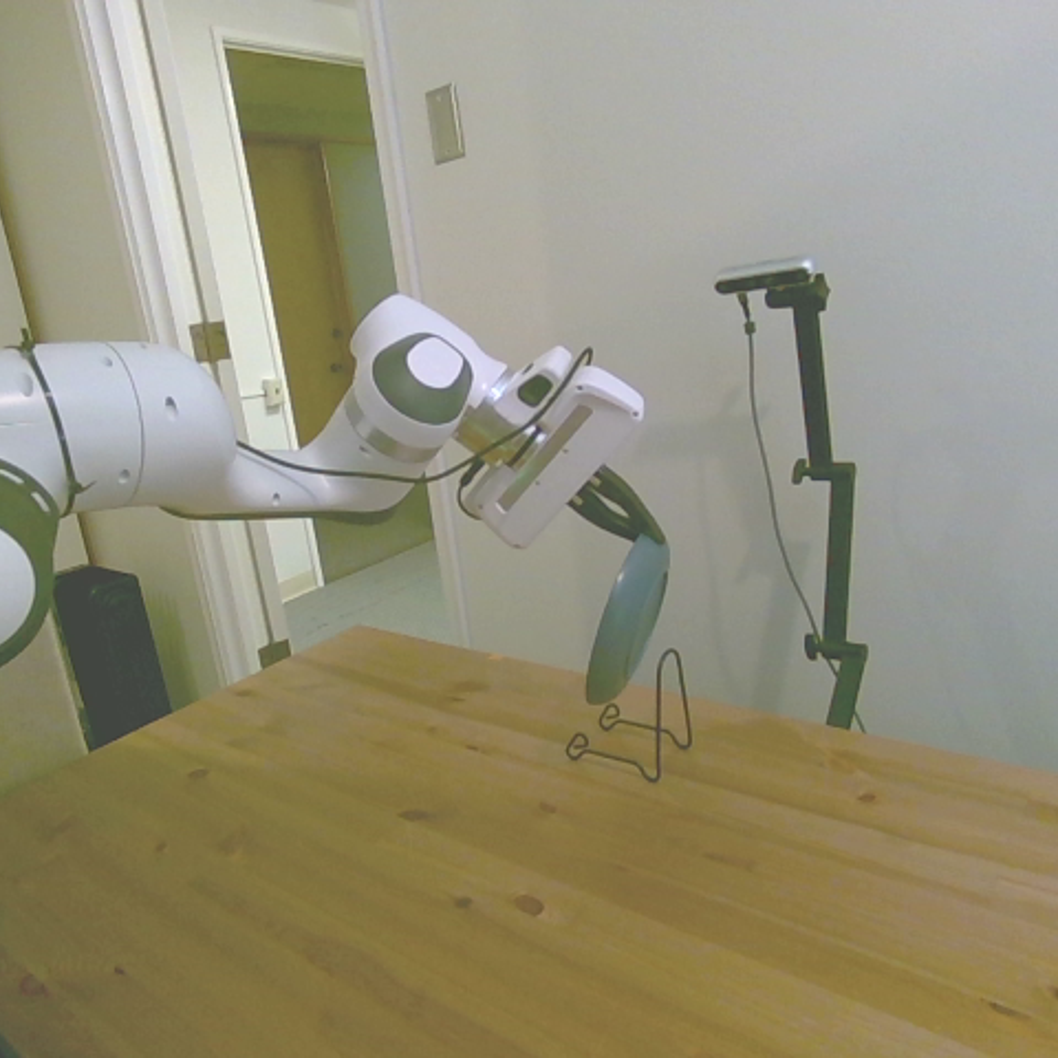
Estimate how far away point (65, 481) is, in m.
0.518
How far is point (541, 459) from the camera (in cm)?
82.8
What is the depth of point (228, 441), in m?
0.595
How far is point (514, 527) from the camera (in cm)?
86.8
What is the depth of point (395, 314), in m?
0.780
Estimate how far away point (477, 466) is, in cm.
86.0
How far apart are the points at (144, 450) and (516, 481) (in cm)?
38.9
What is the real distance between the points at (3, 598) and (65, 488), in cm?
10.7
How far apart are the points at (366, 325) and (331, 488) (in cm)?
15.1
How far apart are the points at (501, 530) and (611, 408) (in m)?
0.173
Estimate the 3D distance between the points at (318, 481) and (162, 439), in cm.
22.1
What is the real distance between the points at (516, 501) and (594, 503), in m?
0.075
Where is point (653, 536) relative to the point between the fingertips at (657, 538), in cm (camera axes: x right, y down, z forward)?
-0.7, -0.2, -1.2
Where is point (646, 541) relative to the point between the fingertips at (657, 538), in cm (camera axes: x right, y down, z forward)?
-1.2, 0.2, -0.8
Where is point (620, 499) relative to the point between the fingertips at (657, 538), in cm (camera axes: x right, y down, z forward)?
-4.0, -3.8, -2.3
